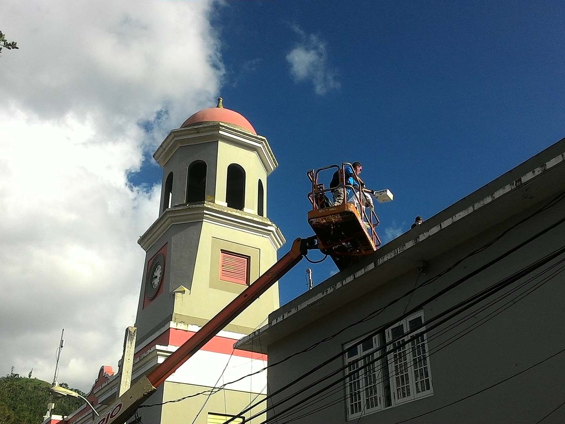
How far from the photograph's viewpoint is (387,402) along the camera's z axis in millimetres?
11977

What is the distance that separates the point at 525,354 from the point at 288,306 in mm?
6194

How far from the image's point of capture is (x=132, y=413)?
49.7 ft

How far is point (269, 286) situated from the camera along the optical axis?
1555cm

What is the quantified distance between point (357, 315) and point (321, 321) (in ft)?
4.07

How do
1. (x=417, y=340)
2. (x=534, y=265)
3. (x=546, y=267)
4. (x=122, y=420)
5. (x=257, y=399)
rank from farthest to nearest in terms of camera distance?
(x=257, y=399) → (x=122, y=420) → (x=417, y=340) → (x=546, y=267) → (x=534, y=265)

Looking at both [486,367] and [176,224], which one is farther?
[176,224]

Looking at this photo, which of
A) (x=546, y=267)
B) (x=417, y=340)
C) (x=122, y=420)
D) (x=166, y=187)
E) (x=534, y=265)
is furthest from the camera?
(x=166, y=187)

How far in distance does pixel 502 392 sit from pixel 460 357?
1.06 metres

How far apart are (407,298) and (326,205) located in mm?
2746

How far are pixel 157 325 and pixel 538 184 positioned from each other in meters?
17.0

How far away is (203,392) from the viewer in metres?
21.8

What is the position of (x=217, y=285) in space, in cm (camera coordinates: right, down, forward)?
(-247, 279, 2452)

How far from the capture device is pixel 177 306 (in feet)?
76.8

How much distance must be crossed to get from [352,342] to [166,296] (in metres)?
12.3

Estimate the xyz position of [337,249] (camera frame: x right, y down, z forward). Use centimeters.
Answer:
(118, 81, 1394)

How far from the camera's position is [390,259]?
40.4 ft

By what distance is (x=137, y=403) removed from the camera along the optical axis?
14.9 m

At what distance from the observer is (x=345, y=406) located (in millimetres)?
12820

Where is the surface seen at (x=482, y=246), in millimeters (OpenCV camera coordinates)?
(3505, 610, 11336)

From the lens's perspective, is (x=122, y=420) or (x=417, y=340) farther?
(x=122, y=420)

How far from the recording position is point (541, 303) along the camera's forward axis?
9969 millimetres

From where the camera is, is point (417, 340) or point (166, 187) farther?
point (166, 187)
